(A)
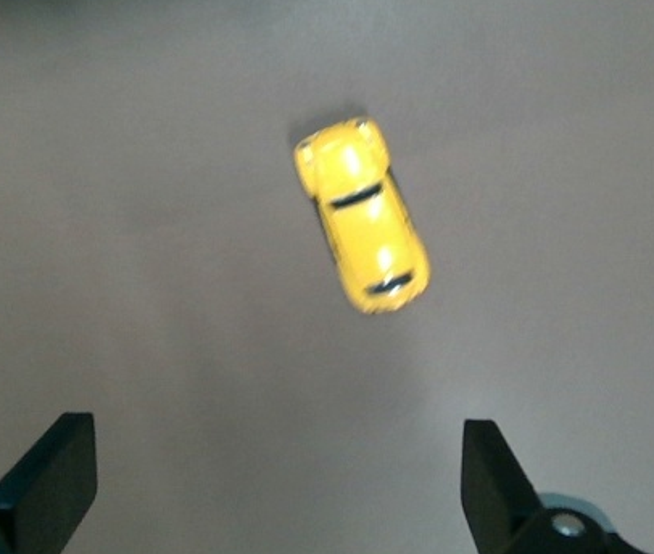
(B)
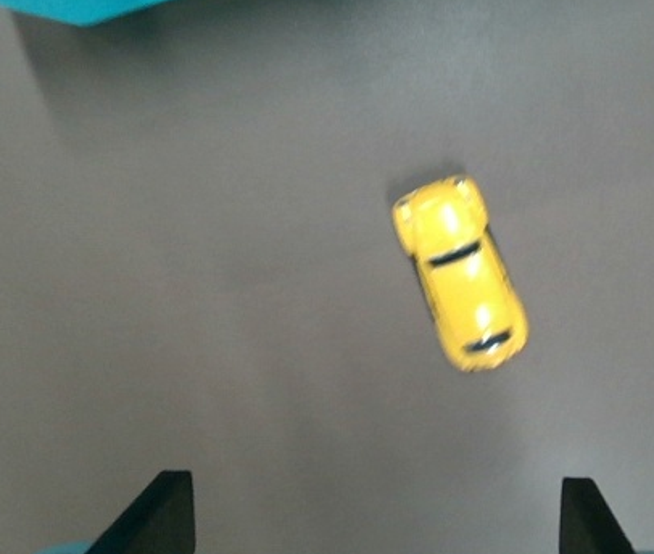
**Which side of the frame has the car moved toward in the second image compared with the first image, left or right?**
right

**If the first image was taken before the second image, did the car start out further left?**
yes

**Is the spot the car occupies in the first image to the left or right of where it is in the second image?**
left

